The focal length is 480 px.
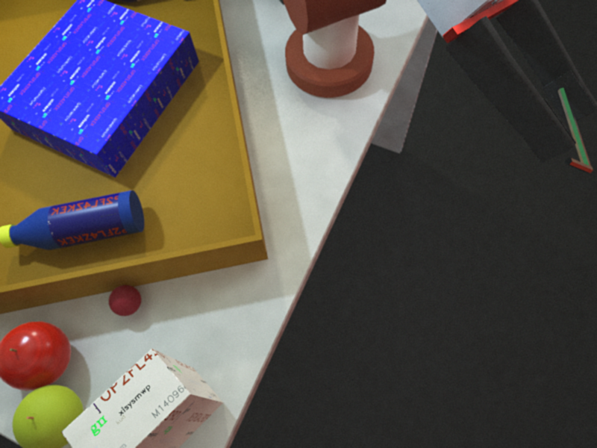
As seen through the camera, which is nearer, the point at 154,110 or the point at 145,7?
the point at 154,110

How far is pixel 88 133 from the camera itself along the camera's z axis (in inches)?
25.87

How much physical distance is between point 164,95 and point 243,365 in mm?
422

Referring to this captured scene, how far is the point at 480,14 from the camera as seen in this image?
309 mm

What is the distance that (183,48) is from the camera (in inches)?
28.60

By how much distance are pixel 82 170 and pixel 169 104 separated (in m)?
0.166

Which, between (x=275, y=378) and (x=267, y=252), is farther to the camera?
(x=275, y=378)

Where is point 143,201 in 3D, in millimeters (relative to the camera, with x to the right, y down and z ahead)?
(-223, -32, 685)

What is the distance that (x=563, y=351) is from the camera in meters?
1.170

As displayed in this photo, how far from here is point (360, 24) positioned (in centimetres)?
80.6

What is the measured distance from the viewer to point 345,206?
53.02 inches

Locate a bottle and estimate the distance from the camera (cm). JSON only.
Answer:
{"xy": [77, 222], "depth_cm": 61.5}

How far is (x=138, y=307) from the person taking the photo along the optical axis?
0.609m

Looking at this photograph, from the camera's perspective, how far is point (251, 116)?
74.0 cm

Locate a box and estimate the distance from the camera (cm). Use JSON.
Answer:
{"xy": [146, 408], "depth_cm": 42.5}

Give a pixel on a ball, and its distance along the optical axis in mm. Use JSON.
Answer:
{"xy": [124, 300], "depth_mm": 592}

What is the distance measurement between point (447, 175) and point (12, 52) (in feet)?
3.567

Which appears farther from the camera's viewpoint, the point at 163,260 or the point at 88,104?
the point at 88,104

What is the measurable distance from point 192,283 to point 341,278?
680 millimetres

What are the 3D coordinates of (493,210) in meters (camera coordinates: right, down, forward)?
(0.544, -0.036, 1.324)
